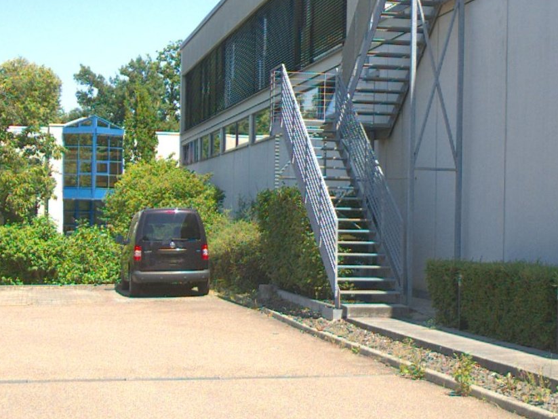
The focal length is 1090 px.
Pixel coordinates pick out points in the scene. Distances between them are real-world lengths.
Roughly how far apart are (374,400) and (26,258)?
59.8 ft

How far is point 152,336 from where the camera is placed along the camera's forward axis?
645 inches

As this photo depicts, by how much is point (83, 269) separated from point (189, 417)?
19.0 m

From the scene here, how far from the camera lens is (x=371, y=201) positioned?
753 inches

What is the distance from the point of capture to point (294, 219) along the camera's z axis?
19616 millimetres

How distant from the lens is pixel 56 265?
27.2m

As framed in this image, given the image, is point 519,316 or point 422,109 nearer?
point 519,316

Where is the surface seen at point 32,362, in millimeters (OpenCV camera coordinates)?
(-2923, 1727, 13073)

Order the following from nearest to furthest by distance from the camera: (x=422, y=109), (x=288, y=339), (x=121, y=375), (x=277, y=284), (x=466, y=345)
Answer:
(x=121, y=375) < (x=466, y=345) < (x=288, y=339) < (x=422, y=109) < (x=277, y=284)

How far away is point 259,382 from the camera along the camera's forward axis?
1128 centimetres

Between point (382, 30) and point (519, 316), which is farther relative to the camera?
point (382, 30)

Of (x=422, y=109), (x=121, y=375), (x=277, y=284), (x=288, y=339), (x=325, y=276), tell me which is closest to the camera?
(x=121, y=375)

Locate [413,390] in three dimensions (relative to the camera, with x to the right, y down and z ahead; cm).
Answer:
(136, 174, 1100)

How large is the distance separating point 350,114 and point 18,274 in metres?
11.0

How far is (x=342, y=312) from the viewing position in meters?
16.9

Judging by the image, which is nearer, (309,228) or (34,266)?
(309,228)

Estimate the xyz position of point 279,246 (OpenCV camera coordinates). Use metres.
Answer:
(0.02, 0.67, 20.98)

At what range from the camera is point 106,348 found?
14.7m

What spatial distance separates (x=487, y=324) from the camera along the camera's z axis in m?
14.1

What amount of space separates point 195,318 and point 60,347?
168 inches

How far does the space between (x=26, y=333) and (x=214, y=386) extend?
694cm

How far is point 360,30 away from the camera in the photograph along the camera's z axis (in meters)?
20.0

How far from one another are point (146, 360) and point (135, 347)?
167cm
